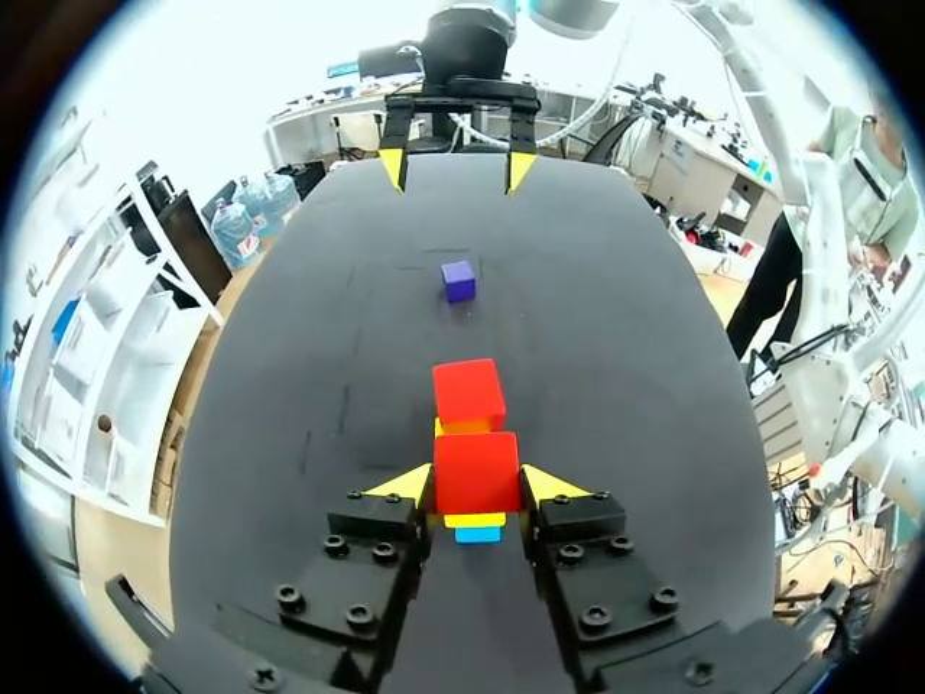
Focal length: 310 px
Does the purple cube located at (457, 273) miss out on being the less distant of it and the red top cube located at (467, 386) from the lens?

Yes

If this photo were flipped upside down, would the red top cube located at (467, 386) appear below the purple cube located at (457, 273)?

No

If the purple cube located at (457, 273) and the red top cube located at (467, 386) were slid sideways until both sat on one line of sight from the camera, which would be hidden behind the other, the red top cube located at (467, 386) or the purple cube located at (457, 273)?

The purple cube

